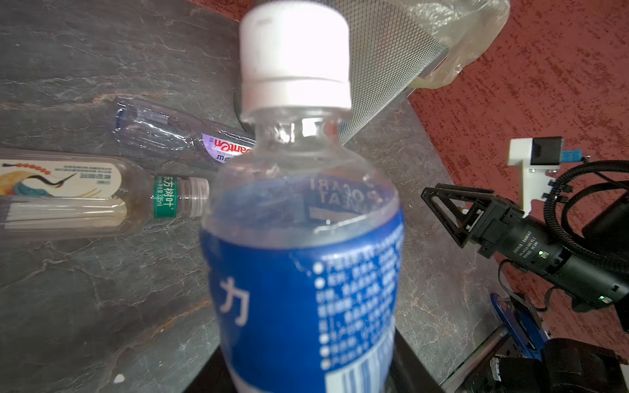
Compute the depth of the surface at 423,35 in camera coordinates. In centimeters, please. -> 20.1
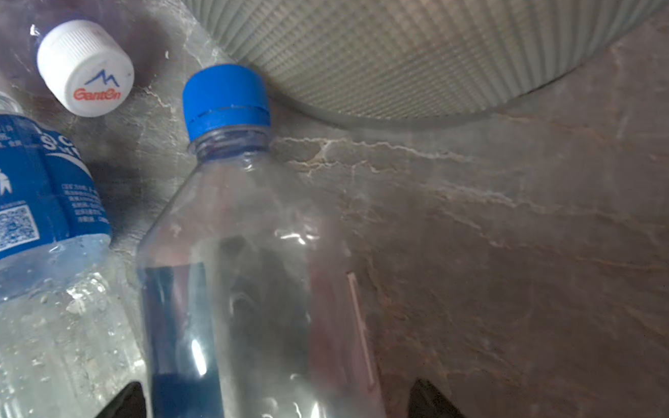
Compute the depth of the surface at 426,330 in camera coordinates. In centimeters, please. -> 14.5
